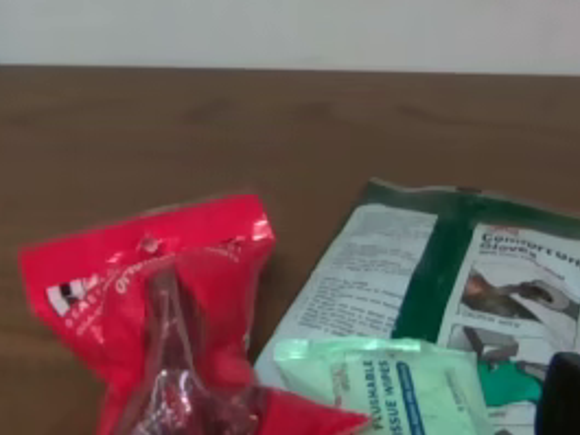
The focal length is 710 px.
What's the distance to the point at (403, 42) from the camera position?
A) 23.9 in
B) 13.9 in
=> A) 23.9 in
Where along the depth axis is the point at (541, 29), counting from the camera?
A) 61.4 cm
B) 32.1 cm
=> A) 61.4 cm
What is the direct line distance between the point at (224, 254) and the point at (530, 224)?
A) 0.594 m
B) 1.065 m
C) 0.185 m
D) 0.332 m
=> C) 0.185 m
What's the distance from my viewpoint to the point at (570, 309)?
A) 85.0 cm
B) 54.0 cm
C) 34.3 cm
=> C) 34.3 cm
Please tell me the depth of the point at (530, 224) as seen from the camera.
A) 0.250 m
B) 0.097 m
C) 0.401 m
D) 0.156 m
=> C) 0.401 m
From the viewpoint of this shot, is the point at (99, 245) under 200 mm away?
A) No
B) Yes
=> A) No
